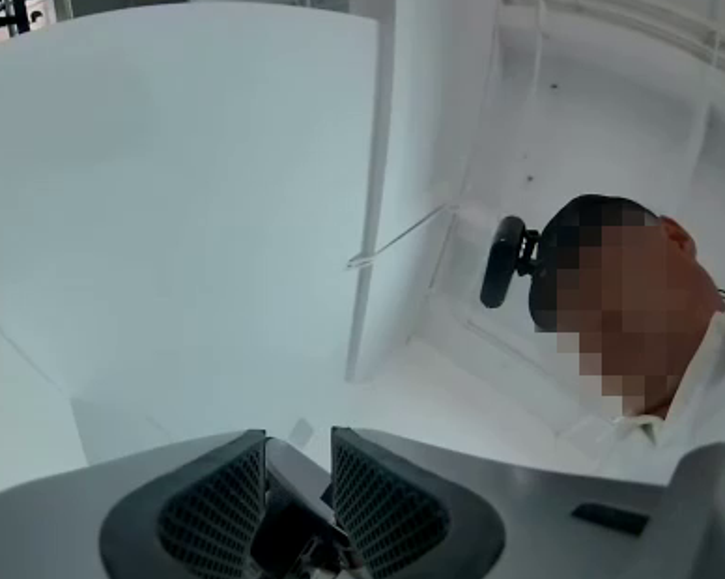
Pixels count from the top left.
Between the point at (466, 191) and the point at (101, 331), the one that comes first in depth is the point at (101, 331).
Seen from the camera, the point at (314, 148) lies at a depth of 88.7 centimeters.
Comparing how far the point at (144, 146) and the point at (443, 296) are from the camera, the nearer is the point at (144, 146).
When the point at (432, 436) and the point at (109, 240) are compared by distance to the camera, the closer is the point at (109, 240).
